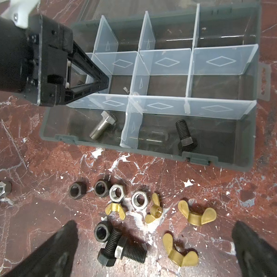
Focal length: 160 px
> Is the black screw at 185,135 left or right of the gripper, and by how much? Give it in millimetres.
47 mm to the right
> Does the hand's line of travel pass the silver screw at 102,128 at a distance of 30 mm or less?
No
> How far away along the pointing direction is the silver screw at 102,128 from the gripper fingertips? Give it in millimetres.
Approximately 177 mm
> How far ahead of the fingertips is the black screw at 185,135, measured along the gripper's pointing direction? Give it in millimetres.
Approximately 132 mm
